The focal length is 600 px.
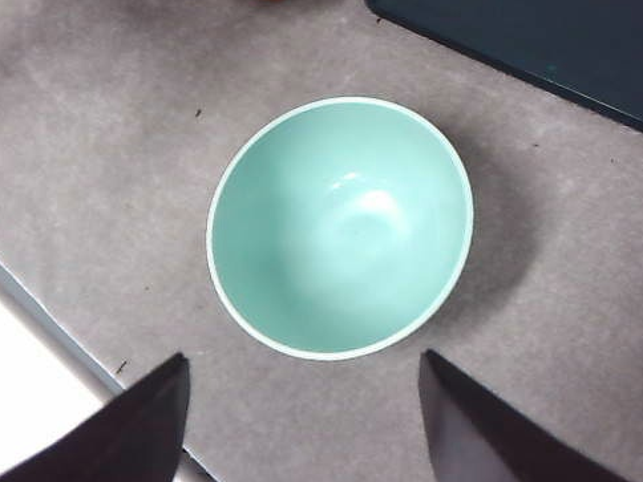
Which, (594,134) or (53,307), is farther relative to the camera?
(53,307)

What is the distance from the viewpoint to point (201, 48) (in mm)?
383

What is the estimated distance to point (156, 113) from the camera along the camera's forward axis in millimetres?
380

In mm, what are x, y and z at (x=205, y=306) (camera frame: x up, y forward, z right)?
(-36, 332, -65)

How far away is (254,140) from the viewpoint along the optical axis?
28.1cm

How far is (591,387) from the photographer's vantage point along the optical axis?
0.262m

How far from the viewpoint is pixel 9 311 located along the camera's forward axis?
372 mm

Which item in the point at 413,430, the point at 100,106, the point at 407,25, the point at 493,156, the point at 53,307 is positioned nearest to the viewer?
the point at 413,430

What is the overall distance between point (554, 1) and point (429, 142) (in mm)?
118

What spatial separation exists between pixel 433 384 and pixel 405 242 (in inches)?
7.75

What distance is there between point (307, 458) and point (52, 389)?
0.524 feet

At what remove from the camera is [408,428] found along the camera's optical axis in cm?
28.1

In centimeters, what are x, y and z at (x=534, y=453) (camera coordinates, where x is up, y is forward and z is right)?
(-2.9, 8.3, 2.9)

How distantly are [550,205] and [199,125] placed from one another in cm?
20.7

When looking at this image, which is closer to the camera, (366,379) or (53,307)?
(366,379)

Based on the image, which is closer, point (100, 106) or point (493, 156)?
point (493, 156)

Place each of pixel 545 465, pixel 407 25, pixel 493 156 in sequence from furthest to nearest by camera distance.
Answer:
pixel 407 25, pixel 493 156, pixel 545 465

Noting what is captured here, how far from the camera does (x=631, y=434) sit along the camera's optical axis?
0.830 ft

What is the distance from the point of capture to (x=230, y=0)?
38.7cm

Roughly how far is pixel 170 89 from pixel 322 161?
0.453ft

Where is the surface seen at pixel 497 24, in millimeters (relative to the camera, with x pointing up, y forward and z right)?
(115, 320, 93)

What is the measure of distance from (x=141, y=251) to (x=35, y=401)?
106mm

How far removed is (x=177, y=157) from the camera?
1.198 ft
